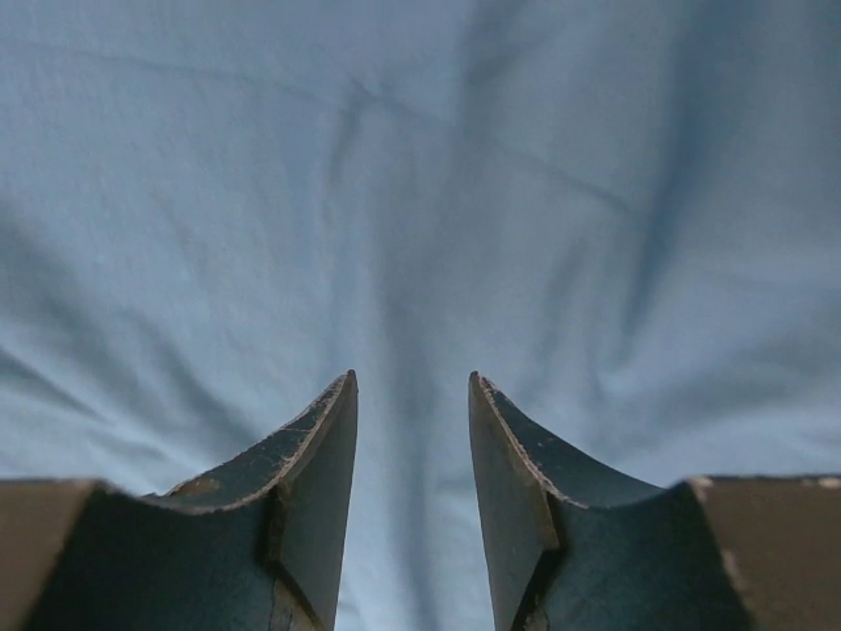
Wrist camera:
<question>How much left-right adjustment before the fingers are lined up with the white cloth seen at (573, 200)?
A. left: 5.5 centimetres
B. right: 5.5 centimetres</question>
<answer>B</answer>
<question>Could you estimate how far the white cloth seen at (573, 200) is from the camera?
A. 17.5 centimetres
B. 35.9 centimetres</question>
<answer>A</answer>
